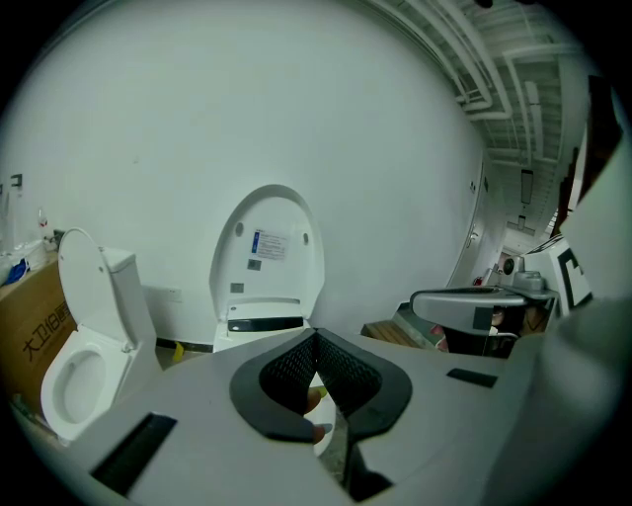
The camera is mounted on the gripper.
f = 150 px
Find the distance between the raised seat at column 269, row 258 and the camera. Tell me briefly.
Somewhere near 57.1 centimeters.
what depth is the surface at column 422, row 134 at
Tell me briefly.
It's about 73.0 centimeters away.
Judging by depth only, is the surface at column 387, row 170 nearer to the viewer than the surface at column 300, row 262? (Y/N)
N
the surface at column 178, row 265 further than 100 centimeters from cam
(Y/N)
N
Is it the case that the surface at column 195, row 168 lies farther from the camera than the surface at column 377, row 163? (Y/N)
N
